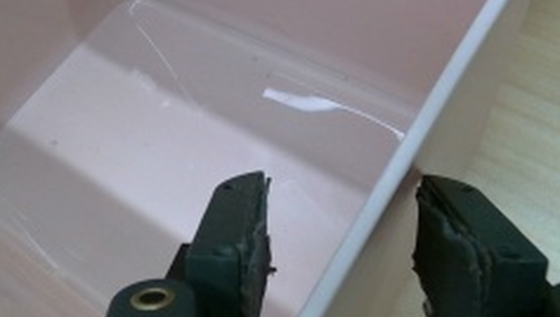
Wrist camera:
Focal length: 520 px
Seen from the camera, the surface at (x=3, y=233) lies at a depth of 9.2in.
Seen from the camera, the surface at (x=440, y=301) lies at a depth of 3.4in.
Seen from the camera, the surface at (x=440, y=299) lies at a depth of 3.4in.
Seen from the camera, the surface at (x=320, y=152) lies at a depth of 8.8in.
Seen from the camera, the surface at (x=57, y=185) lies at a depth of 9.4in.
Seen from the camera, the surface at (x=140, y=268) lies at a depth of 8.4in.
